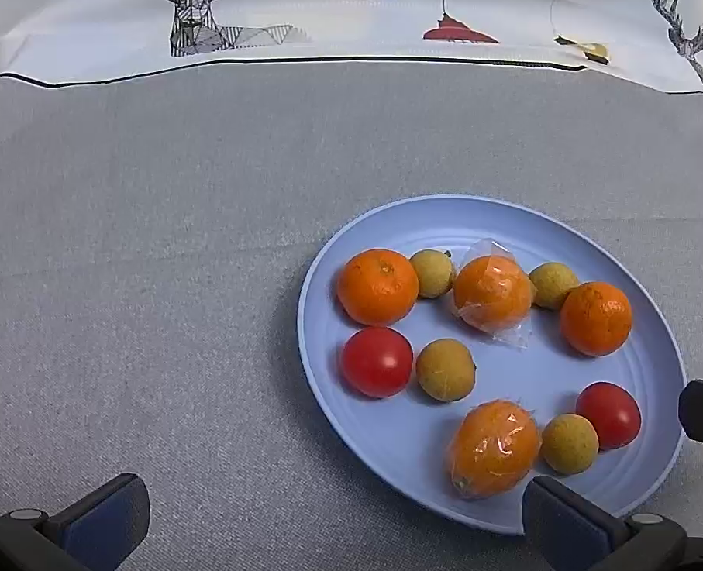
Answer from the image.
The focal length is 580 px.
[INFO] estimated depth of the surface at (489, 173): 389 millimetres
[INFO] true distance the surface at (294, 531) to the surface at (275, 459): 33 millimetres
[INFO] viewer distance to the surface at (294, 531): 211 millimetres
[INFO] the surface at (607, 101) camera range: 490 millimetres
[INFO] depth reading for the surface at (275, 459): 232 millimetres
